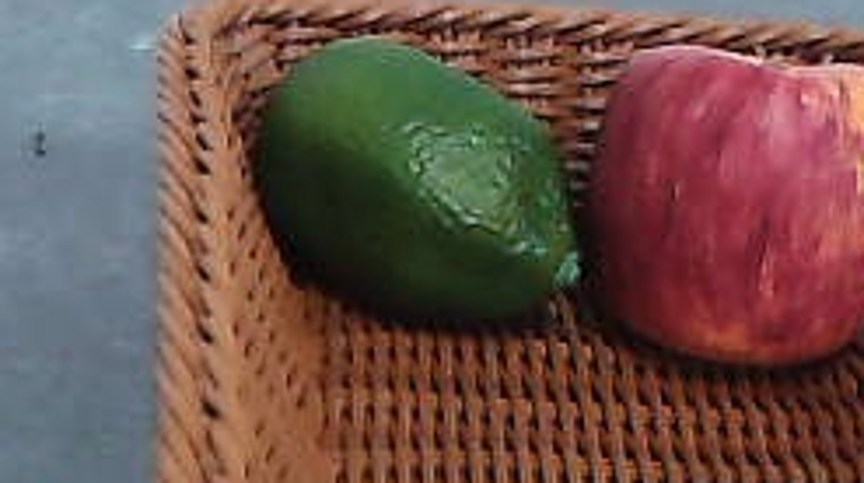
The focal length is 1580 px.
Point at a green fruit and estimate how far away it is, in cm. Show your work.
Position in the image: (407, 187)
Edges: (268, 112), (574, 274)
Apparent span = sqrt((574 - 268)**2 + (274 - 112)**2) = 346 px
Real span ~ 8.0 cm
Depth = focal length * real span / apparent span = 1580 * 8.0 / 346 = 36.5 cm
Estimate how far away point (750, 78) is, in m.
0.338
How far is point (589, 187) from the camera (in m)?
0.364
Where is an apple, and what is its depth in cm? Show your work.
Position in the image: (750, 204)
Edges: (732, 362), (767, 59)
Apparent span = sqrt((767 - 732)**2 + (362 - 59)**2) = 305 px
Real span ~ 6.5 cm
Depth = focal length * real span / apparent span = 1580 * 6.5 / 305 = 33.7 cm
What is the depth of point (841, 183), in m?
0.333
